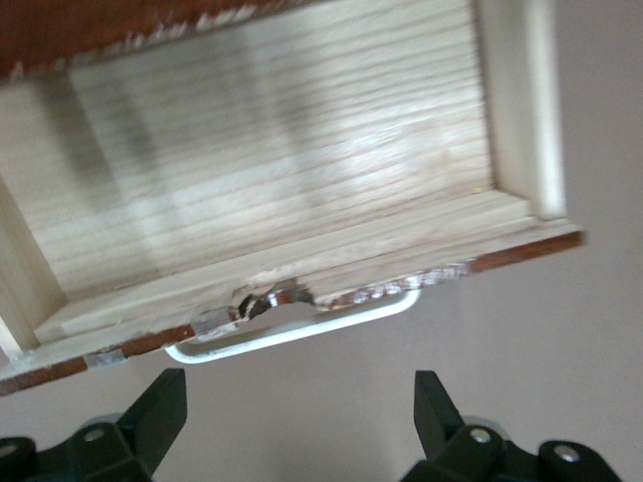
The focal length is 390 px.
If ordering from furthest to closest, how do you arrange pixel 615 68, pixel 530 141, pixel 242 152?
pixel 615 68
pixel 242 152
pixel 530 141

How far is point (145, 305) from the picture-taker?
22.6 centimetres

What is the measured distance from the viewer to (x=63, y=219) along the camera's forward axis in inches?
9.59

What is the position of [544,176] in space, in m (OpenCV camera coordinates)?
(0.117, -0.037, 0.206)

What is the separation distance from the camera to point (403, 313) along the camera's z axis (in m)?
0.405

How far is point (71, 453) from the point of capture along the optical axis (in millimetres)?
98

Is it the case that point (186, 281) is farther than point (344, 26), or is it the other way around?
point (186, 281)

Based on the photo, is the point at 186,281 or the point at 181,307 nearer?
the point at 181,307

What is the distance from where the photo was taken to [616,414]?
451 millimetres

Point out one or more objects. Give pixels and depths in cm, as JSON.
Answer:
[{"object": "white handle", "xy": [301, 326], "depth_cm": 24.8}]

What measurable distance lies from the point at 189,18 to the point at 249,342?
0.589 ft

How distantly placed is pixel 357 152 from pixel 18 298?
21.7cm

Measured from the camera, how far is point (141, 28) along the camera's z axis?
0.457 ft

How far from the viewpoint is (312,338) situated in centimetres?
40.9

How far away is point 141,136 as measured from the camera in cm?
23.2

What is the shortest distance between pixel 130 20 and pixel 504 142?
0.655ft

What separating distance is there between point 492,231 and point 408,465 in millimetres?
369

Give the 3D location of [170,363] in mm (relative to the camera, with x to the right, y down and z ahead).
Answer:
(-162, 124, 407)
